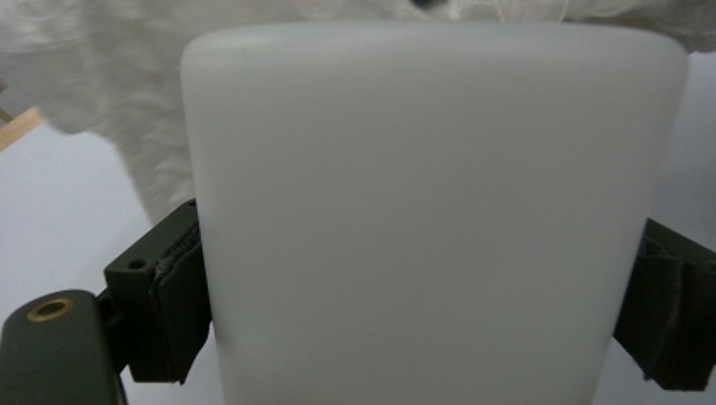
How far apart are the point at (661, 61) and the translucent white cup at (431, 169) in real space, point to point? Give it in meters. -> 0.04 m.
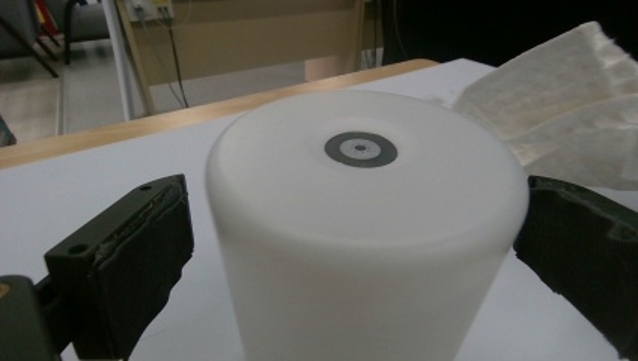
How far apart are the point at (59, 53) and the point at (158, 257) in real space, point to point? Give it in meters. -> 3.90 m.
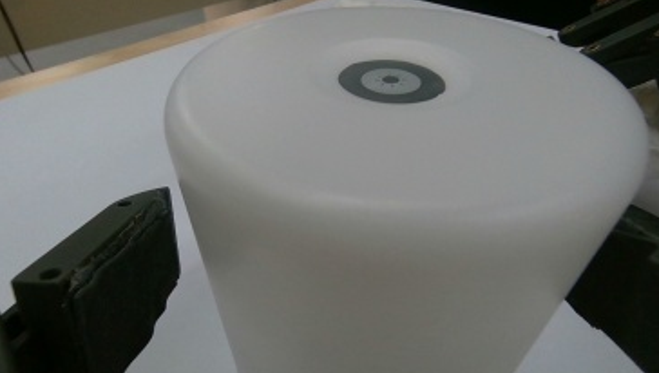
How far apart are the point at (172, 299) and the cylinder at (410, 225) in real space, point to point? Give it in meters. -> 0.16 m.
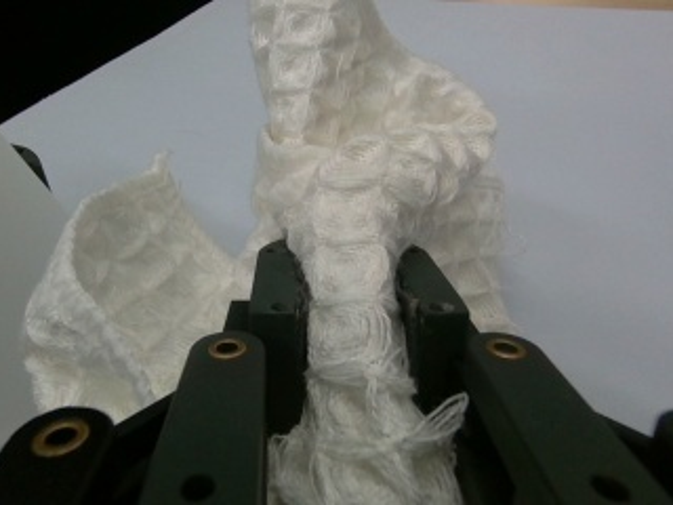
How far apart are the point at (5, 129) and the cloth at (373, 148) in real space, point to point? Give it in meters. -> 0.45 m.
